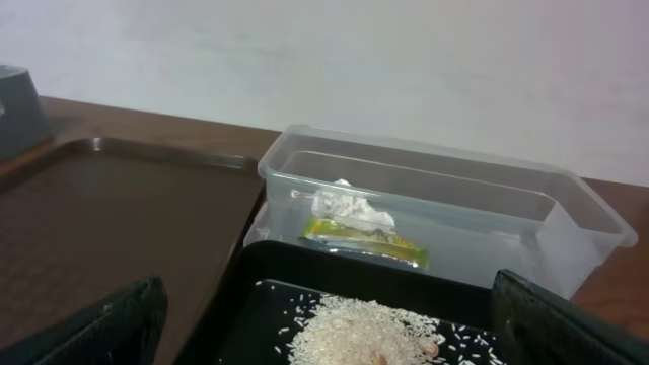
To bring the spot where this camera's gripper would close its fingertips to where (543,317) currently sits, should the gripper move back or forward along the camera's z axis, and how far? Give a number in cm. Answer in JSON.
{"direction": "back", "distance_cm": 2.5}

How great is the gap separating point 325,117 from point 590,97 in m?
0.43

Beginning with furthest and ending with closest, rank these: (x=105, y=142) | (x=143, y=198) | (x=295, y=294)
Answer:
(x=105, y=142) → (x=143, y=198) → (x=295, y=294)

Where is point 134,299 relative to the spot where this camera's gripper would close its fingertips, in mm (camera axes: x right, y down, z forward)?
(-46, -6, -15)

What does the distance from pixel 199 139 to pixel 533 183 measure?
489 mm

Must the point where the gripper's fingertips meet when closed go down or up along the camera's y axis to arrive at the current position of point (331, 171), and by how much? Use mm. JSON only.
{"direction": "up", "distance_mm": 46}

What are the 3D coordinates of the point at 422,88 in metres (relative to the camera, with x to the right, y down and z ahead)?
(0.168, -0.154, 0.546)

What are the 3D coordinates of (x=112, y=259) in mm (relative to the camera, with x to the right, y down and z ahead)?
(-202, 75, 315)

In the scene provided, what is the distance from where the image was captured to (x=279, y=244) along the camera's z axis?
0.965 ft

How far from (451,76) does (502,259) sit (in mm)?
301

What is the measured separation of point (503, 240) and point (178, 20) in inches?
23.32

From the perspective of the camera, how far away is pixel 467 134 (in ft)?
1.88

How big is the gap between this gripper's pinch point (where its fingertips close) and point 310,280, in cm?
21.7

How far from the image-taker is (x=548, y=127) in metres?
0.55

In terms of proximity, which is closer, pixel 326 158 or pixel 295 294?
pixel 295 294

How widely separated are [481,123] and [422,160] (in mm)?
255

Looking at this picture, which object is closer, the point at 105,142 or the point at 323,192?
the point at 323,192

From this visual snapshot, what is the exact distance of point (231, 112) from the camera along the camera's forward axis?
615 millimetres

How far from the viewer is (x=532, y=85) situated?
51.9cm

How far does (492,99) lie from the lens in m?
0.54

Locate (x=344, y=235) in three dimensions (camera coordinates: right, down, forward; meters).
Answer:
(0.024, 0.057, 0.342)

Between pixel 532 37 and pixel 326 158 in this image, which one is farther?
pixel 532 37

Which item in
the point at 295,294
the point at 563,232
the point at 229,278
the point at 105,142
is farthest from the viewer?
the point at 105,142

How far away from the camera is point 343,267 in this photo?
29.3 cm

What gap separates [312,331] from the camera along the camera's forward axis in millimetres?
270

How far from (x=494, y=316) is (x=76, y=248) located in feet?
1.21

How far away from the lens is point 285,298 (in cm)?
29.5
